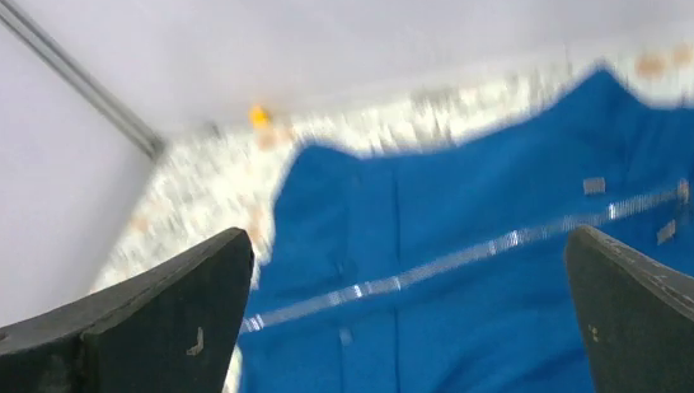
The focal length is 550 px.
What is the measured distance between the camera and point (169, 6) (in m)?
0.86

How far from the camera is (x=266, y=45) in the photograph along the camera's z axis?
0.88 meters

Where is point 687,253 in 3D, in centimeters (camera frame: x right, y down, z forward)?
(32.4, 5.5, 49.0)

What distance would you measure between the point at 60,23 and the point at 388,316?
2.458 ft

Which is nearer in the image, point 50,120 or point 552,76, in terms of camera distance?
point 552,76

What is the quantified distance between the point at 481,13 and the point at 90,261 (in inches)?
30.38

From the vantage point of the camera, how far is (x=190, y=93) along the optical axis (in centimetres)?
102.6

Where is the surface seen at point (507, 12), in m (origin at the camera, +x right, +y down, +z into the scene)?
(0.222, -0.254, 0.726)

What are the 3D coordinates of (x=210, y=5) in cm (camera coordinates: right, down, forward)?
(-20.4, -28.8, 84.2)

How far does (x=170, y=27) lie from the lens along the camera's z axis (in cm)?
89.9

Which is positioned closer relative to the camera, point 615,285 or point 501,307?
point 615,285

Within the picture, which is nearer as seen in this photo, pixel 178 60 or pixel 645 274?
pixel 645 274

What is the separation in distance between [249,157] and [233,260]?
2.730 feet

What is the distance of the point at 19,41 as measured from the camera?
37.77 inches

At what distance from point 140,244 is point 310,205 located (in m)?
0.34

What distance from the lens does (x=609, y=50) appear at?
71.9 cm

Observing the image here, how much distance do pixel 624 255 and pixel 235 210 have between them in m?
0.81

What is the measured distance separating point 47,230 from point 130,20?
37.8 centimetres

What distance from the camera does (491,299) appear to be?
56.3 centimetres

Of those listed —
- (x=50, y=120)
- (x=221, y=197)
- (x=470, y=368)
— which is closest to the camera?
(x=470, y=368)

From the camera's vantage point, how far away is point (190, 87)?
1.01 meters

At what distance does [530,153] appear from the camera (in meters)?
0.62

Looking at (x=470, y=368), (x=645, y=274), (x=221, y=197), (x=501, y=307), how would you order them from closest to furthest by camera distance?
(x=645, y=274) < (x=470, y=368) < (x=501, y=307) < (x=221, y=197)
